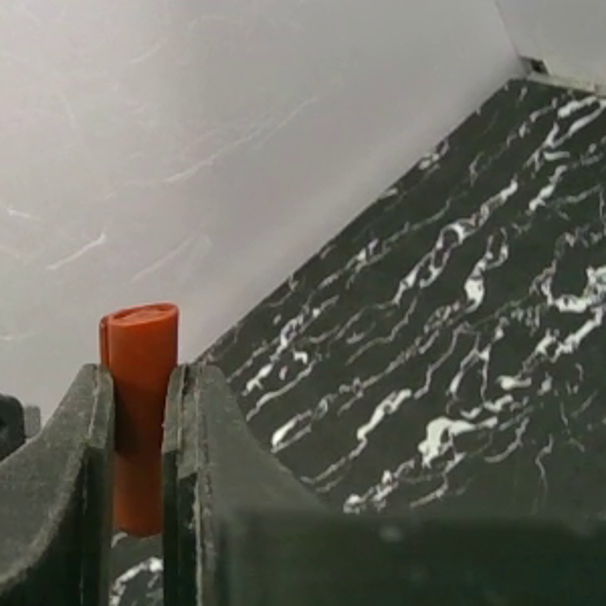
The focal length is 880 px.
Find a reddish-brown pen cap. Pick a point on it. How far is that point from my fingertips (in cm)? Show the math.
Where the fingertips would meet: pixel (150, 383), depth ≈ 14.9 cm
Reddish-brown pen cap: pixel (142, 332), depth ≈ 14.0 cm
Ahead = object depth - fingertip depth = 14.0 - 14.9 = -0.9 cm
Right of the fingertips ≈ -0.1 cm
Down from the fingertips ≈ -0.9 cm
Distance = √(ahead² + right² + down²) = √((-0.9)² + (-0.1)² + (-0.9)²) = 1.3 cm
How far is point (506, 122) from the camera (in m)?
0.82
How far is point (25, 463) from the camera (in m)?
0.10
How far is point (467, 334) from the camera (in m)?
0.66
